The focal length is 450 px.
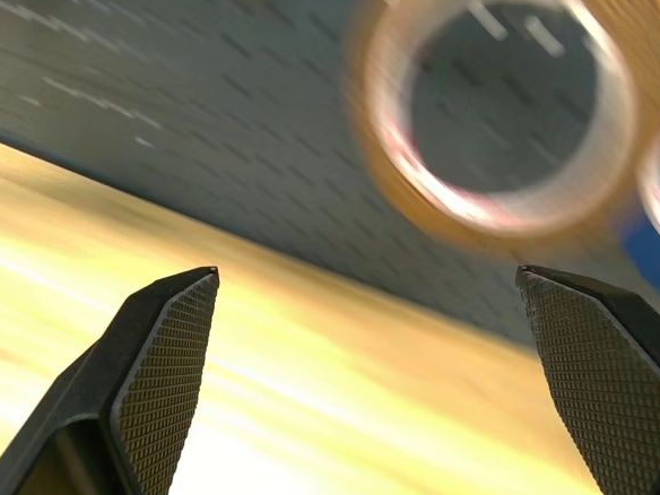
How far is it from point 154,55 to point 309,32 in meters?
0.097

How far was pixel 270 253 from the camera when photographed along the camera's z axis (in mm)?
338

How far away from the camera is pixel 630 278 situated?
237mm

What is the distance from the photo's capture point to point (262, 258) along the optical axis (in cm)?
33.5

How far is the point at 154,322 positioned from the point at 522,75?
0.639 feet

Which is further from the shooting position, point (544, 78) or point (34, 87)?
point (34, 87)

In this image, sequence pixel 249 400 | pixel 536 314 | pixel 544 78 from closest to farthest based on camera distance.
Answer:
pixel 536 314 < pixel 544 78 < pixel 249 400

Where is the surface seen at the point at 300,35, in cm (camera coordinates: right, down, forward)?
(-1.5, -10.5, 21.7)

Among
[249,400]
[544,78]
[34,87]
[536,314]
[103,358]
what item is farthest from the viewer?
[34,87]

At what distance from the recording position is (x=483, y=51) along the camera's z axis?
0.644 ft

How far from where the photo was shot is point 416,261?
0.300 metres

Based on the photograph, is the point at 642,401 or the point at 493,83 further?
the point at 493,83

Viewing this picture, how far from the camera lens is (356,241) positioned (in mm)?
304

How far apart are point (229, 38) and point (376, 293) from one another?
19.6 centimetres

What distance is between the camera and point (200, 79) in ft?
0.826

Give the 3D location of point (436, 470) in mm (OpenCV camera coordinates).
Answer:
(59, 123, 246)

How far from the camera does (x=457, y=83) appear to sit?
0.211 m

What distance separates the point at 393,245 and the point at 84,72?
0.227m

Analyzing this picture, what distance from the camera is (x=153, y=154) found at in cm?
30.7

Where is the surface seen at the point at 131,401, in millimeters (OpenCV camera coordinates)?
(-27, 21, 61)

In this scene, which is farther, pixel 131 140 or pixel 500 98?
pixel 131 140

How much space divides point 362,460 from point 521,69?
213 mm
